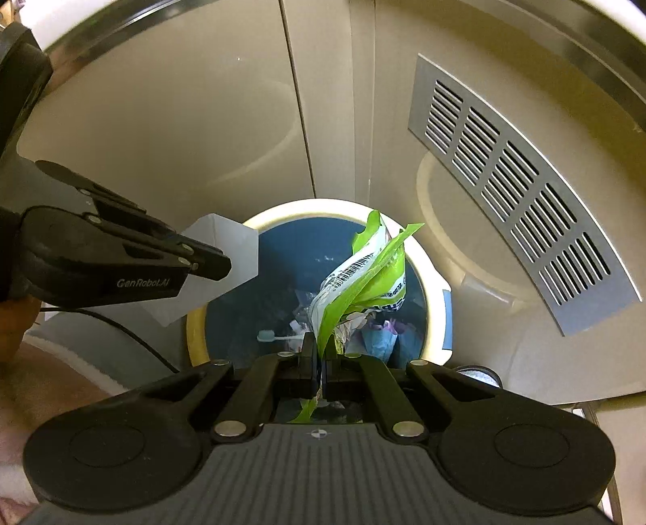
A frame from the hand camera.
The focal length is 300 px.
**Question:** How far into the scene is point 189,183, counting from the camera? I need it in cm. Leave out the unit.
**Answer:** 32.0

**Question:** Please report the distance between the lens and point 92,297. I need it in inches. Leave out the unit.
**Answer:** 3.4

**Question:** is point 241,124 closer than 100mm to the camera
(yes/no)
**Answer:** no

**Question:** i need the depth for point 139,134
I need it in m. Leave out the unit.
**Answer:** 0.233

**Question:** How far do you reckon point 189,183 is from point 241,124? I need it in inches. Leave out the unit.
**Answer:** 3.7

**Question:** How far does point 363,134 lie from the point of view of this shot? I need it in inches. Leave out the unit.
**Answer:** 13.6

